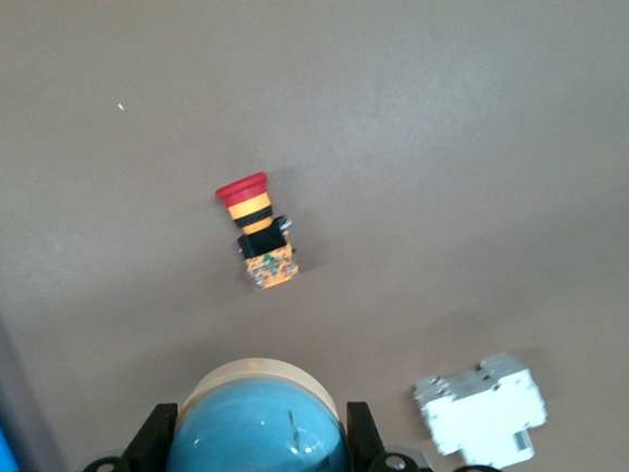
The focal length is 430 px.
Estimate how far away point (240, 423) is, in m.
0.121
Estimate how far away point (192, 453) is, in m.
0.121
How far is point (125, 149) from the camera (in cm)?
31.5
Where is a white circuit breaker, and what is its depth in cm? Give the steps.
Position in the image: (481, 413)
Opposite edges: (432, 434), (541, 397)
Apparent size = sqrt((541 - 432)^2 + (434 - 397)^2) = 115 px
True size ≈ 7.9 cm
Distance = focal length * true size / apparent size = 430 * 7.9 / 115 = 29.5 cm
